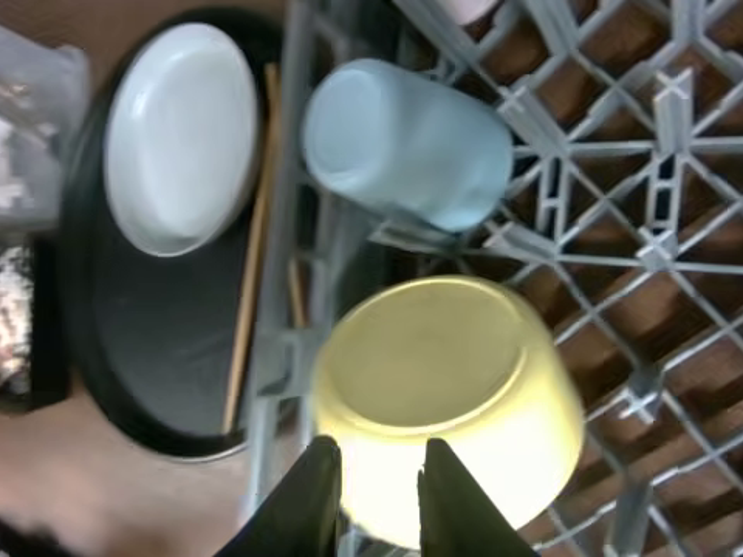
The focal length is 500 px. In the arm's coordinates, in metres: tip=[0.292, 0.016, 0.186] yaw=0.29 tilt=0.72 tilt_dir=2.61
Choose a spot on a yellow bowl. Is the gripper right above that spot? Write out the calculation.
Yellow bowl: at (443, 393)
Spot straight below the gripper: (517, 392)
Gap right in the image ≈ -0.027 m
Gap up in the image ≈ -0.001 m
Image right, in the arm's axes = (cos(yaw), sin(yaw)) = (cos(0.29), sin(0.29)) = (0.958, 0.286)
Image up, in the arm's axes = (-sin(yaw), cos(yaw)) = (-0.286, 0.958)
Move = gap right * image right + gap up * image up = -0.027 * (0.958, 0.286) + (-0.001) * (-0.286, 0.958) = (-0.026, -0.009) m
Goal = tip + move = (0.292, 0.016) + (-0.026, -0.009) = (0.266, 0.007) m
Distance to move = sqrt((-0.026)^2 + (-0.009)^2) = 0.028 m
Lined up (within 0.02 m)? 0.028 >= 0.02, so no
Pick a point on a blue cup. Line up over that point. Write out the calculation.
Blue cup: at (404, 143)
Spot straight below the gripper: (517, 392)
Gap right in the image ≈ -0.045 m
Gap up in the image ≈ 0.098 m
Image right, in the arm's axes = (cos(yaw), sin(yaw)) = (cos(0.29), sin(0.29)) = (0.958, 0.286)
Image up, in the arm's axes = (-sin(yaw), cos(yaw)) = (-0.286, 0.958)
Move = gap right * image right + gap up * image up = -0.045 * (0.958, 0.286) + 0.098 * (-0.286, 0.958) = (-0.071, 0.081) m
Goal = tip + move = (0.292, 0.016) + (-0.071, 0.081) = (0.221, 0.097) m
Distance to move = sqrt((-0.071)^2 + 0.081^2) = 0.108 m
Lined up already (within 0.02 m)? 0.108 >= 0.02, so no
